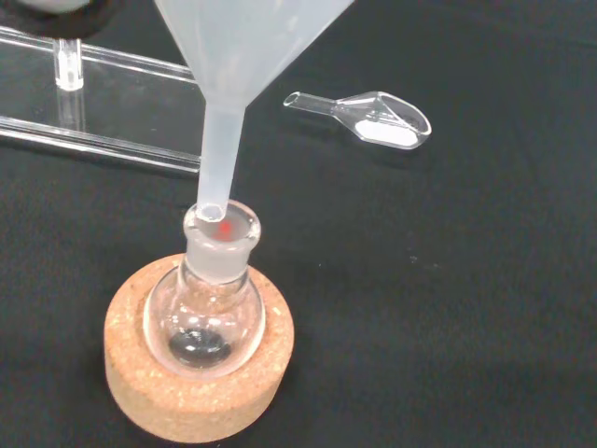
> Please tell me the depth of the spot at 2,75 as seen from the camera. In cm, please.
35.6 cm
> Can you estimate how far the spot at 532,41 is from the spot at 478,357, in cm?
41.5 cm
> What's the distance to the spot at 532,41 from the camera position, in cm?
59.2 cm
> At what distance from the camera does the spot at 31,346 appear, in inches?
9.8 in
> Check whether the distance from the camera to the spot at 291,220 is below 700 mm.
yes
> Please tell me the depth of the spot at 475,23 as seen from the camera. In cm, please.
58.7 cm
